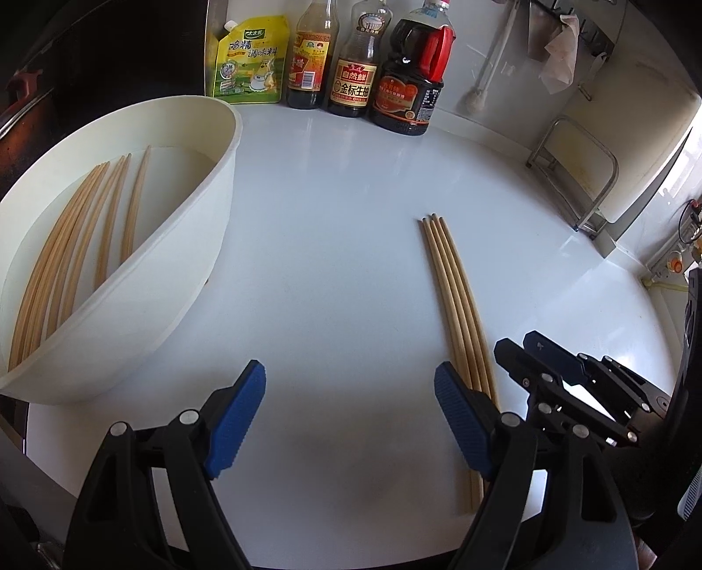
pixel (163, 254) depth (from camera): 8.6 cm.
distance camera to the white bowl at (211, 193): 10.5 cm.
the white counter at (334, 246) vs pixel (550, 188) nearer: The white counter at (334, 246).
pixel (427, 154) camera depth: 33.9 cm.
